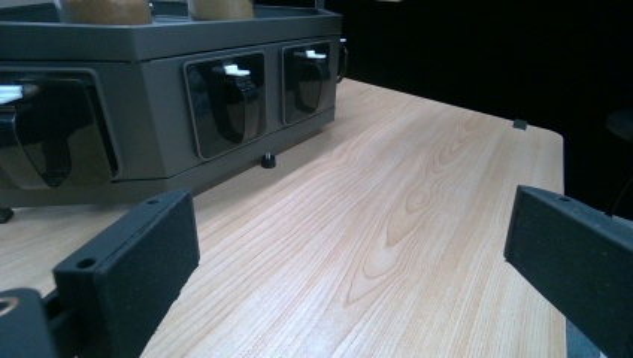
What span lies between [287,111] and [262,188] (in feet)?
0.33

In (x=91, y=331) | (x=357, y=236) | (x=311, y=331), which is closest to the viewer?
(x=91, y=331)

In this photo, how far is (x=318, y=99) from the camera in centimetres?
40.8

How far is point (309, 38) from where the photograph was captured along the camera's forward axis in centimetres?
37.6

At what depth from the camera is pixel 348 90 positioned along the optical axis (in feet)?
2.48

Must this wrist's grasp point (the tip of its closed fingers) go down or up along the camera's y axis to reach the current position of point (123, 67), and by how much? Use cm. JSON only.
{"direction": "up", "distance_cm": 8.7}

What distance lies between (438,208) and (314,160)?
0.16m

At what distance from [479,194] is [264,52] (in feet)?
0.93

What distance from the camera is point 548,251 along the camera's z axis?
85 mm

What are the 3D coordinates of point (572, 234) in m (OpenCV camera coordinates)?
(0.062, 0.013, 0.079)

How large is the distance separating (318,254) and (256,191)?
10.9 centimetres

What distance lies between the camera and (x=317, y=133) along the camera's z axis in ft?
1.63

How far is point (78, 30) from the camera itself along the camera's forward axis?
8.43 inches

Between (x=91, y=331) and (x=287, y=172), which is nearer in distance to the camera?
(x=91, y=331)

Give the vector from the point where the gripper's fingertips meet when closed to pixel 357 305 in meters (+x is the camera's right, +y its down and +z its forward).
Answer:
(0.019, 0.081, 0.114)

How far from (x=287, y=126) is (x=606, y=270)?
34.9 centimetres

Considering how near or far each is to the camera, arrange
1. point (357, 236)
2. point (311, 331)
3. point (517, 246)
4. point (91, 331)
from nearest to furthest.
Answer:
point (91, 331), point (517, 246), point (311, 331), point (357, 236)

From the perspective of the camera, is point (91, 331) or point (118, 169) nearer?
point (91, 331)

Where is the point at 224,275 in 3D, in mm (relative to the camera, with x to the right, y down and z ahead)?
(-69, 71, 242)

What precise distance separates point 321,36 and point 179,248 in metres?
0.36

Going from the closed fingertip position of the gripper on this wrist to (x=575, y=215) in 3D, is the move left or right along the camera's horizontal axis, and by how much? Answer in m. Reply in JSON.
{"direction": "right", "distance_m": 0.054}

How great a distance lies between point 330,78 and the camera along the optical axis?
17.12 inches

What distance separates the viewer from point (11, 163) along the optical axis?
207mm

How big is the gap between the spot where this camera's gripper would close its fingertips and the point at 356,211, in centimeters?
21.0

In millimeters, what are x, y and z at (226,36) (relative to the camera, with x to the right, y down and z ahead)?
(-80, -126, 284)

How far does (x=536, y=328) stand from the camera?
21.9 cm

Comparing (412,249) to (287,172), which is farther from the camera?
(287,172)
